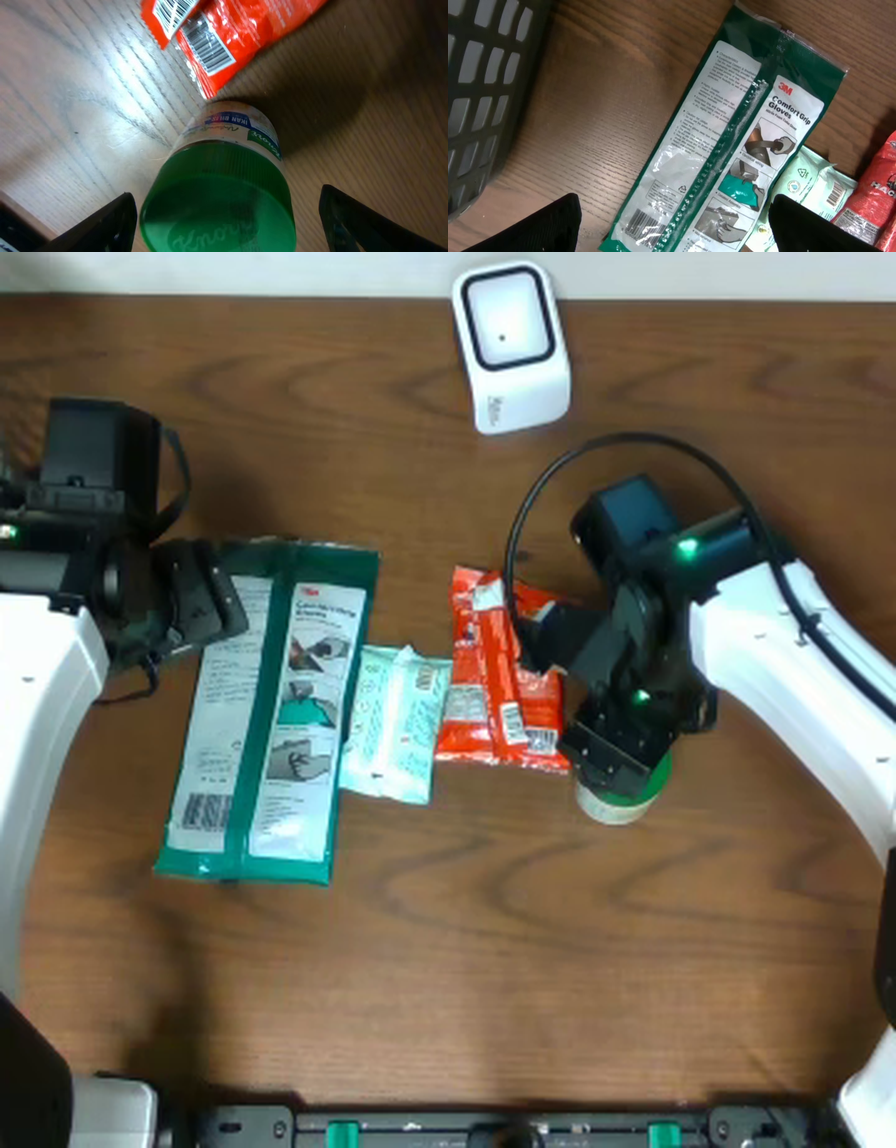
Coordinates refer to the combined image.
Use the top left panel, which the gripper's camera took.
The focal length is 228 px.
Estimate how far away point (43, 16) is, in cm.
14.8
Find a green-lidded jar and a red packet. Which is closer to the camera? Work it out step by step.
Green-lidded jar: pixel (219, 175), depth ≈ 8.5 cm
Red packet: pixel (230, 28), depth ≈ 10.8 cm
Depths: 8.5 < 10.8
Closer: green-lidded jar
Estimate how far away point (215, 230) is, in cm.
9.2
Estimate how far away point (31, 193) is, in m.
0.220
